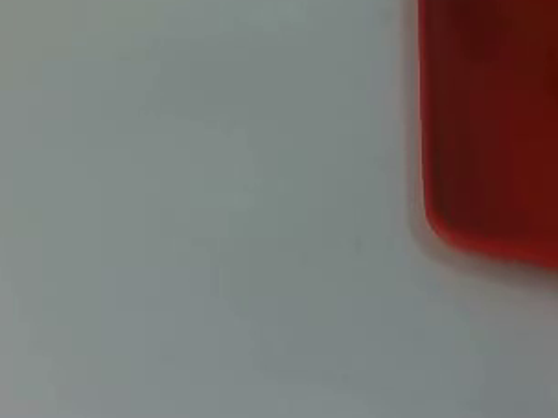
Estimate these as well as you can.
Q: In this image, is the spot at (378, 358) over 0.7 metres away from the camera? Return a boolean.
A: false
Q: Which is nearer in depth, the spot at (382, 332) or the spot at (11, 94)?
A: The spot at (382, 332) is nearer.
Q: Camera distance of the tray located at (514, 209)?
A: 0.513 metres from the camera.
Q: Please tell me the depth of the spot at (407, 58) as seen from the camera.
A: I'd say 0.582 metres.
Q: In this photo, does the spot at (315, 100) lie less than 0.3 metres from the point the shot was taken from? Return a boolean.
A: false
